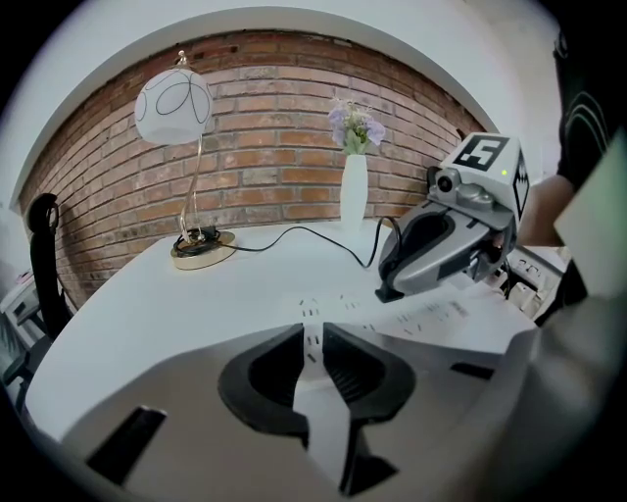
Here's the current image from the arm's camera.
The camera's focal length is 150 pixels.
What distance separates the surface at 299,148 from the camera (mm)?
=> Approximately 411 mm.
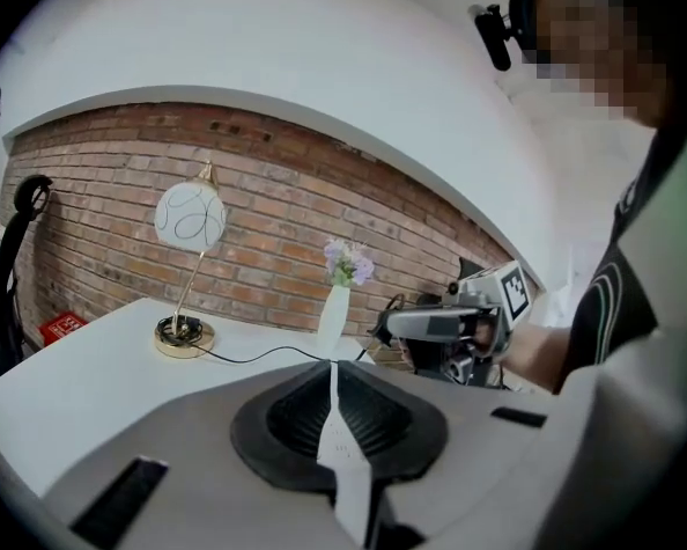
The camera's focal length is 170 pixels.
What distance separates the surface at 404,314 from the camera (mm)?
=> Approximately 174 mm.
